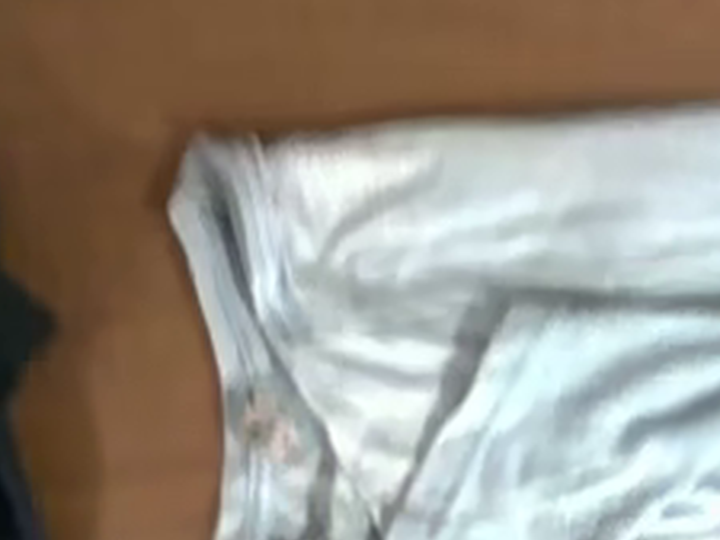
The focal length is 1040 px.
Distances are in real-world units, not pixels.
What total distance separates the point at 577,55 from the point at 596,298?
97mm

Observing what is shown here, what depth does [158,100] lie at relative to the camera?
0.429m

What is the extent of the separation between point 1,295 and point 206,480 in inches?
4.52

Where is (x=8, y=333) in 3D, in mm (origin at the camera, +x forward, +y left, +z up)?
(366, 128, -23)

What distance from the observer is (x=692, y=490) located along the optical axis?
41.4 centimetres

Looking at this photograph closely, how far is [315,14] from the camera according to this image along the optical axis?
432mm

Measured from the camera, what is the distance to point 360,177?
16.71 inches

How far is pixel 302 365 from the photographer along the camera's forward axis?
420mm

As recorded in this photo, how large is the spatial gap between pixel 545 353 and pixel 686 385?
55mm

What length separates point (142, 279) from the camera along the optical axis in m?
0.424

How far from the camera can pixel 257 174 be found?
1.390 feet

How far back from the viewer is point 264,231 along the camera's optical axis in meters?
0.421

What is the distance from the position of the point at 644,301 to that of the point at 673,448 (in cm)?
5.8

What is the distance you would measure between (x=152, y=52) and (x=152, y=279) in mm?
94

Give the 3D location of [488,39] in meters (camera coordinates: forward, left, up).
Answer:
(0.432, -0.049, 0.092)

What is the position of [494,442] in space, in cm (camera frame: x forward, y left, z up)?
(41.6, -5.2, -6.9)

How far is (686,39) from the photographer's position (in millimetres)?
433

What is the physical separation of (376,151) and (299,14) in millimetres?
65
